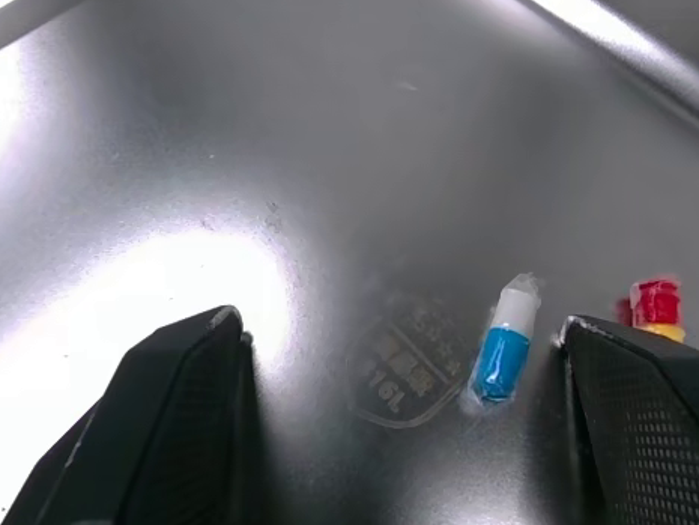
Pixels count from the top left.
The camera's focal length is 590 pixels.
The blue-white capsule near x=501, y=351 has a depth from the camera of ten centimetres.
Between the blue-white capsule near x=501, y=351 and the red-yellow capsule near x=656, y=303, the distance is three centimetres.
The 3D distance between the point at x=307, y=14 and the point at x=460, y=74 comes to four centimetres.
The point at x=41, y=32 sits thirteen centimetres from the camera.
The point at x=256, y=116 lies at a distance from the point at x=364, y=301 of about five centimetres.
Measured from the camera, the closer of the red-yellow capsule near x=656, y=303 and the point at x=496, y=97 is the red-yellow capsule near x=656, y=303.
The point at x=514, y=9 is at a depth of fourteen centimetres.
